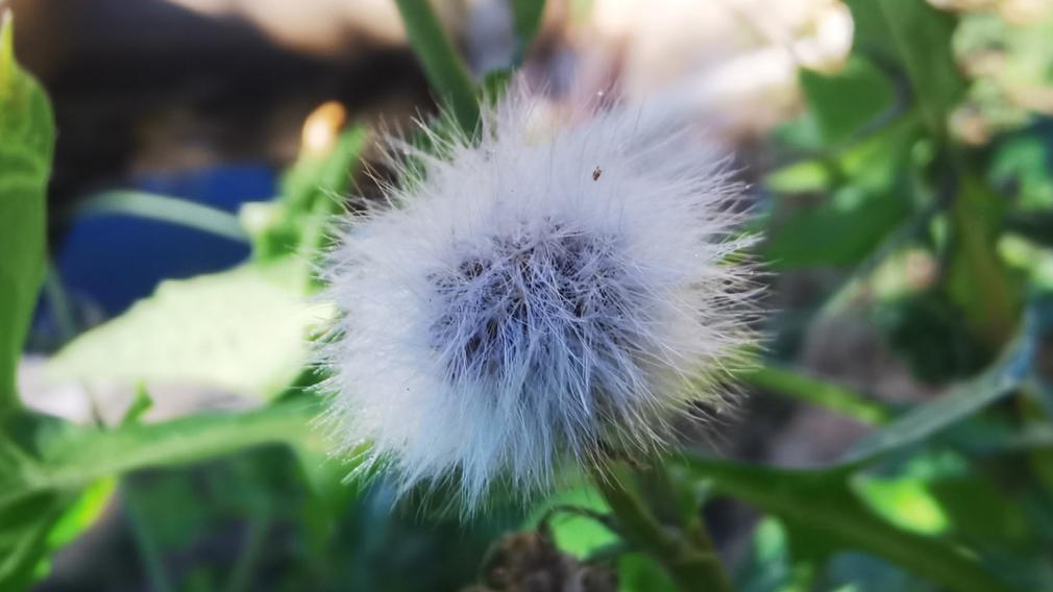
How far apart, point to point, are the green leaf @ 880,540 and the fluffy white seed head @ 537,300? A rough figure will do. Reply in plain English. Estimated: 0.04 m.
Estimate how far from the lens the point at 567,340 is. A rough figure will do. Reply in plain English. Around 0.09 m.
quick check: the fluffy white seed head @ 537,300 or the green leaf @ 880,540 closer to cam? Reply in plain English. The fluffy white seed head is nearer.
Can you tell how far the point at 424,302 is from the camera? A rough figure will do. Reply in plain English. It's roughly 0.10 m from the lens.
